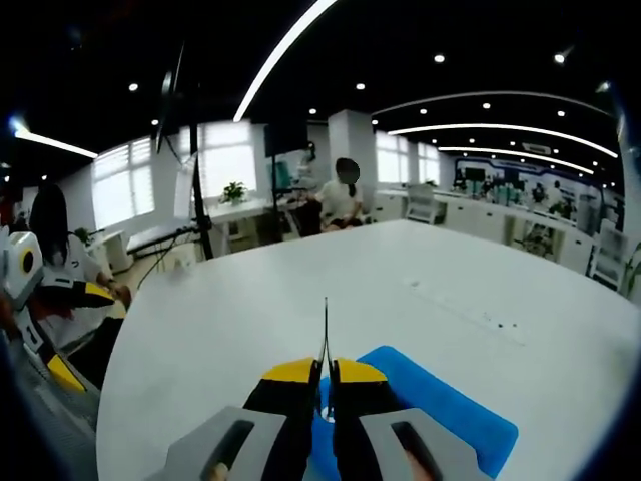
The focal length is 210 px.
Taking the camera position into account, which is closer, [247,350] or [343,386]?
[343,386]

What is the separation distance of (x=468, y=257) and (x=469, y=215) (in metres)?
2.02

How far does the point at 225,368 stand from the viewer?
22.4 cm

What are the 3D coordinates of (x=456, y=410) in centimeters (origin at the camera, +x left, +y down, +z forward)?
(-11.2, 12.8, 11.7)

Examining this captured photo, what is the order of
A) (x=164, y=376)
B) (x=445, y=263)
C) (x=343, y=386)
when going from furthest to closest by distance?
(x=445, y=263), (x=164, y=376), (x=343, y=386)

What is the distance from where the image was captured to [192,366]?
219mm

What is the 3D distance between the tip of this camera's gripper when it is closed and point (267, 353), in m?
0.16

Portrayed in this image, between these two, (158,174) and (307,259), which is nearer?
(307,259)

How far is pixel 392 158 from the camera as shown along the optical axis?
496.8 cm

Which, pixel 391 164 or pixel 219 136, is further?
pixel 391 164

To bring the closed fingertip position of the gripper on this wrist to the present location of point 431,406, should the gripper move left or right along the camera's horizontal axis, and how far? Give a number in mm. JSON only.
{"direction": "right", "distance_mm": 95}

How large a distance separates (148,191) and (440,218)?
5.19 metres

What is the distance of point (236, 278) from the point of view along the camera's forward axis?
480 millimetres

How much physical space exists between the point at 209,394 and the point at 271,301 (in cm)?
21.5

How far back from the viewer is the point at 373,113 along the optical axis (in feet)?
12.13

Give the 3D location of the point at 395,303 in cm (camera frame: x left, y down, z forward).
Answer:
(-12.6, 7.9, 35.1)

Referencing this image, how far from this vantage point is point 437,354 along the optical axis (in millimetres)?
226

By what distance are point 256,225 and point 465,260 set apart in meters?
2.62

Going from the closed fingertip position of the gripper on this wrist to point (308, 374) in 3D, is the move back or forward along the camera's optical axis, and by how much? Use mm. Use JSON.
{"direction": "back", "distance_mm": 44}

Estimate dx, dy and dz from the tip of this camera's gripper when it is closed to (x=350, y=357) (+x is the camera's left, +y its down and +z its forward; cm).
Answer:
(-3.0, 6.2, 11.9)

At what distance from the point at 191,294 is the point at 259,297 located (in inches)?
6.83

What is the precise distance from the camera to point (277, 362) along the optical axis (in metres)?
0.24

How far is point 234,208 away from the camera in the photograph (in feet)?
7.34

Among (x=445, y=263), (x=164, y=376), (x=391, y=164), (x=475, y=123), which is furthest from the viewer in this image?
(x=391, y=164)

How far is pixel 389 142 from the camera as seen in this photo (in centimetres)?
483.5

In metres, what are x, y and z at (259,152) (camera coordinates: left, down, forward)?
(1.330, -2.221, 3.938)

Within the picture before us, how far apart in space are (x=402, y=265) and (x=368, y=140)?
4.28 metres
